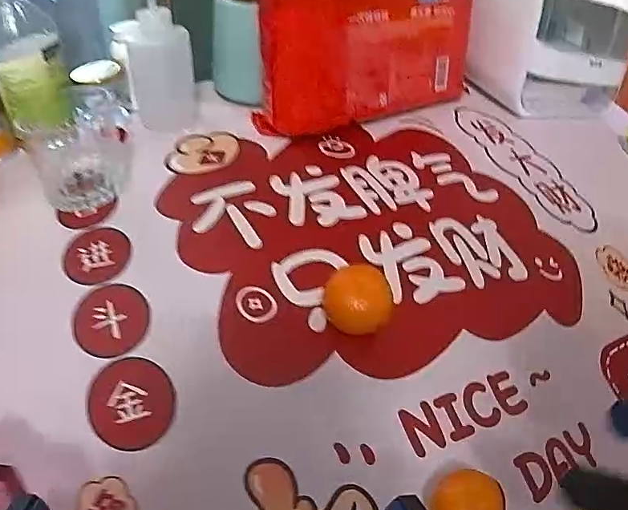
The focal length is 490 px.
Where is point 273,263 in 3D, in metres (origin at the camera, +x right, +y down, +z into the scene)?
(-0.029, 0.006, 0.355)

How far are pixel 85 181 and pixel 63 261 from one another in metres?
0.074

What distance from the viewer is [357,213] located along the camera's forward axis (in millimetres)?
404

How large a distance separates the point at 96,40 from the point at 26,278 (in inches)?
12.27

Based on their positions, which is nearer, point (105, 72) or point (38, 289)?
point (38, 289)

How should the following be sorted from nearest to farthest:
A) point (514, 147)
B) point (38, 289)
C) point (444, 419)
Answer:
point (444, 419), point (38, 289), point (514, 147)

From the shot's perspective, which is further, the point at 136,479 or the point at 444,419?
the point at 444,419

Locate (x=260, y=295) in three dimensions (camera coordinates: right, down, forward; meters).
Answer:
(-0.036, 0.027, 0.333)

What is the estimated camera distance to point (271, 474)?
244 millimetres

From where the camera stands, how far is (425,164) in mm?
471

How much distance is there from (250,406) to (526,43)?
50.9cm

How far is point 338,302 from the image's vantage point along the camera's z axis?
0.988 ft

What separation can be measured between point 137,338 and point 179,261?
72 mm

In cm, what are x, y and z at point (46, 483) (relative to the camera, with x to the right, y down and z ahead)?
(-14.5, 12.2, 22.0)

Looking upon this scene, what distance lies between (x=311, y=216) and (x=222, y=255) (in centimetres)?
8.3

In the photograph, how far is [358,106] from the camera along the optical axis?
48.5cm

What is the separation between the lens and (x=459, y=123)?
0.545 meters

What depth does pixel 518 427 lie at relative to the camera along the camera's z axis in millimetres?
281

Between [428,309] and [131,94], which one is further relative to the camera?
[131,94]

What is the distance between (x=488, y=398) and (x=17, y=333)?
0.318 m

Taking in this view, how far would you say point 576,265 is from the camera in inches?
15.76

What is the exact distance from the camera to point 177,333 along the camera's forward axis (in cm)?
30.3

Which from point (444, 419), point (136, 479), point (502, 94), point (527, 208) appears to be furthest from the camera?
point (502, 94)
